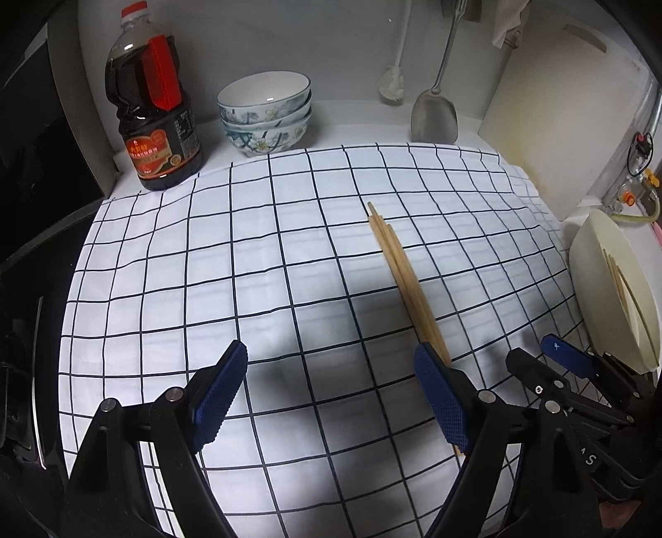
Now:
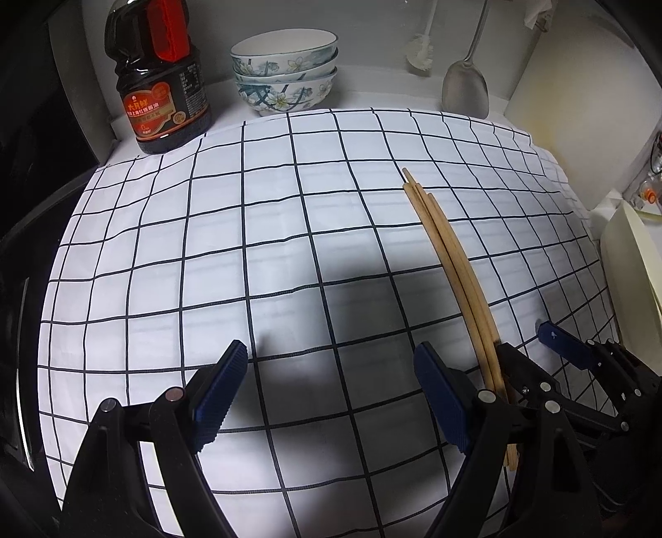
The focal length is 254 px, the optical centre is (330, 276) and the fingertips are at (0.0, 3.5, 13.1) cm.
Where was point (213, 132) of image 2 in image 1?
[205, 172]
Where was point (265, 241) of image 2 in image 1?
[250, 272]
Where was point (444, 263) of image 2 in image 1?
[399, 285]
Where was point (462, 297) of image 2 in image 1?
[413, 312]
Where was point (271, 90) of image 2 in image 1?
[253, 136]
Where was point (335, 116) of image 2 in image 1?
[309, 157]
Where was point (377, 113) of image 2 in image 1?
[346, 151]
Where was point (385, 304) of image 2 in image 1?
[344, 320]
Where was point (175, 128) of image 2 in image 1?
[172, 169]
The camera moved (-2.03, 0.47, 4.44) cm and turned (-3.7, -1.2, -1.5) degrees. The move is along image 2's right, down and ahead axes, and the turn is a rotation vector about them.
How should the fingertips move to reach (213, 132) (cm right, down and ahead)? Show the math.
Same point in image 1: (205, 172)
Lens distortion: too large to triangulate
Estimated depth ≈ 22.2 cm
Right of the camera ≈ -12.7 cm
Down from the camera ≈ -15.7 cm
Offset = (right, down, depth) - fingertips = (-12.7, -15.7, 22.2) - (0.0, 3.5, 13.1) = (-12.7, -19.2, 9.1) cm
Between the fingers? no
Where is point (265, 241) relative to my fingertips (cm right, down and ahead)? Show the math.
Same point in image 1: (250, 272)
Lens distortion: small
With the camera's turn undone = (250, 272) rotated by (3.7, 1.2, 1.5) degrees = (256, 254)
Shift in y = 254 - 241 = 13 px
Pixels from centre = 254 - 276 = -22 px
Depth = (focal length * move down - pixels from centre * move ahead) / shift = (254 * 0.47 - (-22) * 4.44) / 13 = (119.38 - (-97.68)) / 13 = 217.06 / 13 = 16.7 cm
Right of the camera ≈ -4.4 cm
Down from the camera ≈ -2.4 cm
Offset = (right, down, depth) - fingertips = (-4.4, -2.4, 16.7) - (0.0, 3.5, 13.1) = (-4.4, -5.9, 3.6) cm
Between the fingers? no
